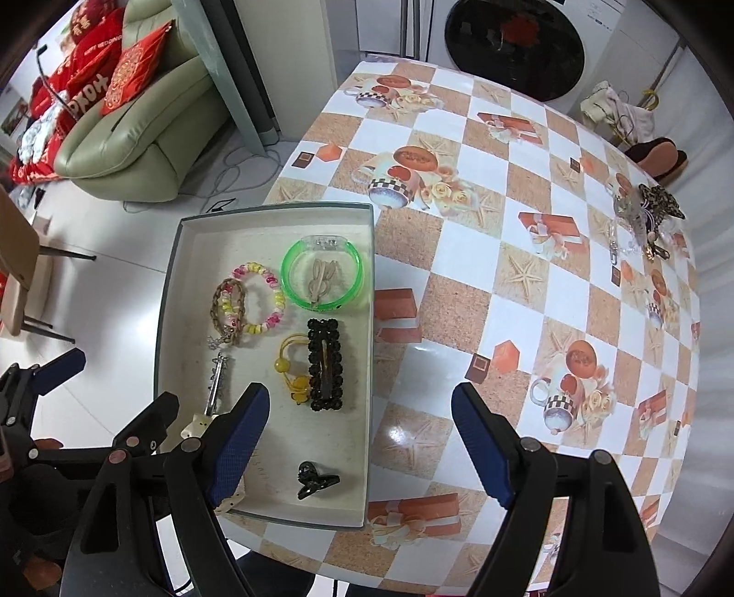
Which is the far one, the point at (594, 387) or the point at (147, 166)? the point at (147, 166)
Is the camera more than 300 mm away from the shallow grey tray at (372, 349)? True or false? false
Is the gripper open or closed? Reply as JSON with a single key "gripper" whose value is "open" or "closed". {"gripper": "open"}
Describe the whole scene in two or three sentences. A shallow pale box with a dark rim sits on a table with a checked, printed cover, and it holds bracelets, hair accessories and other small items. More small things lie at the right side of the table. Behind it are a green armchair with red fabric nearby and a white front-loading machine with a round dark door.
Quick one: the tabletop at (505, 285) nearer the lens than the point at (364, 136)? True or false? true
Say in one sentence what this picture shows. A black gripper with dark blue pads reaches over a table where a shallow box holds an assortment of jewellery and hair accessories.
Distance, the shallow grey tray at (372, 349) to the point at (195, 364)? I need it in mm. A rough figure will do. ~187 mm
